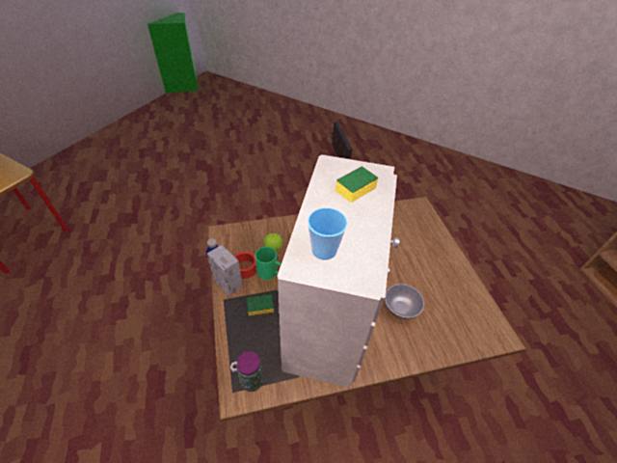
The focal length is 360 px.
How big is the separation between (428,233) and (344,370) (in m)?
0.778

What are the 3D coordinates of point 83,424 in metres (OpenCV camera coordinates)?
(-0.973, 0.835, 1.570)

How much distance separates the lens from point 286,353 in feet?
3.406

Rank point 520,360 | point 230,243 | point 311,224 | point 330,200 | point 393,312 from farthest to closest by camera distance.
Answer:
point 520,360 → point 230,243 → point 393,312 → point 330,200 → point 311,224

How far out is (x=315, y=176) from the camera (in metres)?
1.006

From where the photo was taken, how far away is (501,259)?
7.479ft

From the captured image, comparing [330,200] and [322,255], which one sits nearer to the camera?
[322,255]

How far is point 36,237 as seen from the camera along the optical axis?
7.414 ft

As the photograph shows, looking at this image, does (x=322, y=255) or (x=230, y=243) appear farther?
(x=230, y=243)

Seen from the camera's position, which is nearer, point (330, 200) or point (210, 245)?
point (330, 200)

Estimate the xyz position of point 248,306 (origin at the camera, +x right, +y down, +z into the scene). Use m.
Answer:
(-0.210, 0.260, 1.264)

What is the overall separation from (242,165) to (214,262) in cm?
171.2

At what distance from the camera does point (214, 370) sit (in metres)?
1.747

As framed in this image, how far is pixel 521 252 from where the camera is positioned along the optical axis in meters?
2.329

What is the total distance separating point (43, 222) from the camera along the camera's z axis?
234.9 centimetres

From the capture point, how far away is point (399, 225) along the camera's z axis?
5.239ft

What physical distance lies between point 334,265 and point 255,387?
1.708 feet

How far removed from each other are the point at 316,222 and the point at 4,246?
2.336m

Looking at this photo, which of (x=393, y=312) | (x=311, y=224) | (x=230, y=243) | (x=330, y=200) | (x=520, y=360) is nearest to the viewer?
(x=311, y=224)

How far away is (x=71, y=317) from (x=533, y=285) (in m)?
2.591

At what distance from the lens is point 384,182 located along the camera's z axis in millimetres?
998

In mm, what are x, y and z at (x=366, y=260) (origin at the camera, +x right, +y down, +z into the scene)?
(130, 66, 812)

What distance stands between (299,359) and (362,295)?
1.329ft
